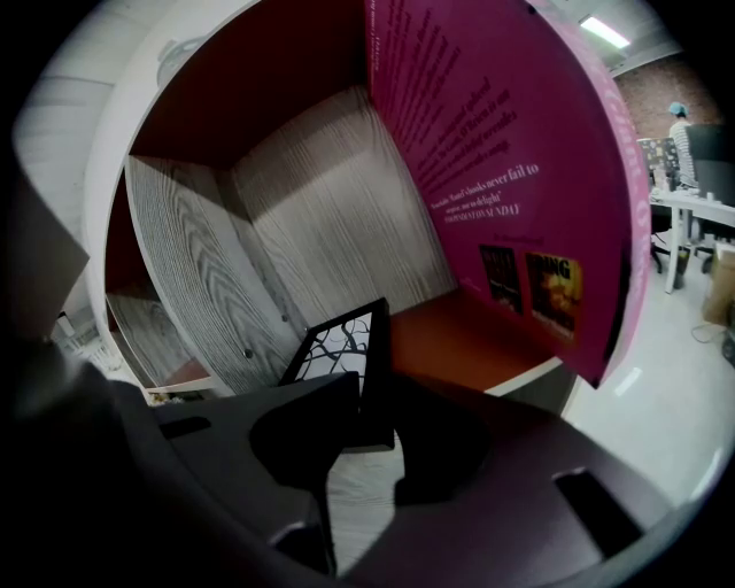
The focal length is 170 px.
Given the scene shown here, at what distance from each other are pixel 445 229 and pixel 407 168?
2.91 inches

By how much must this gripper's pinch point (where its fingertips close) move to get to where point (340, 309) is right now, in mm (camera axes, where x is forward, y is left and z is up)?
(103, 31, 30)

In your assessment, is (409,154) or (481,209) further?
(409,154)

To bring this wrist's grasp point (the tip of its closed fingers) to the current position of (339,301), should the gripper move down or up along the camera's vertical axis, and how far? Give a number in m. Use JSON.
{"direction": "up", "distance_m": 0.040}

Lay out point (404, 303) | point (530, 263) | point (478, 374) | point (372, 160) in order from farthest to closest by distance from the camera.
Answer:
1. point (404, 303)
2. point (372, 160)
3. point (478, 374)
4. point (530, 263)

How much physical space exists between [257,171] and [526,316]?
0.29 meters

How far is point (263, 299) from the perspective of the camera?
0.17 m

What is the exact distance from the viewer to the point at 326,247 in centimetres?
18.5

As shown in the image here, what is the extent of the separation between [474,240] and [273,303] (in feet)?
0.67

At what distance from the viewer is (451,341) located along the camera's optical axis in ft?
0.40

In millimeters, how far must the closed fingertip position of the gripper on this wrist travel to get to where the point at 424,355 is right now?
52

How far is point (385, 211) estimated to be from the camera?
16.8 cm

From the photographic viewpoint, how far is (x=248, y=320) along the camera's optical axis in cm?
14.0

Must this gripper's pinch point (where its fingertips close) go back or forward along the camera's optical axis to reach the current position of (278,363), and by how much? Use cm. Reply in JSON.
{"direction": "forward", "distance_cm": 4.6}

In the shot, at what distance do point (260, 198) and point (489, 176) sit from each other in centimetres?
22.2

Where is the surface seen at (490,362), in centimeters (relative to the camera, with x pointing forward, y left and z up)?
(9.0, -7.4, -4.4)

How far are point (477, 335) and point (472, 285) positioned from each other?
54mm

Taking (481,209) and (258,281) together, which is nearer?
(481,209)

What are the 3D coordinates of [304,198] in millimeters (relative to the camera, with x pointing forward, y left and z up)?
(168, 72, 101)

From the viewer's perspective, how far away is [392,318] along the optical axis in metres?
0.20

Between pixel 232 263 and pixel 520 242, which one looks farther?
pixel 232 263

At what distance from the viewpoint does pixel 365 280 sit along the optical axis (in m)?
0.20

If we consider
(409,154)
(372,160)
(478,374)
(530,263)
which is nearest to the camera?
(530,263)

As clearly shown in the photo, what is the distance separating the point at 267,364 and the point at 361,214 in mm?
175

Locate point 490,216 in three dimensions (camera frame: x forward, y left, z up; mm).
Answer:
(81, -67, 41)

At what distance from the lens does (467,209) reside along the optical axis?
0.326 feet

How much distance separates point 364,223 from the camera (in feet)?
0.57
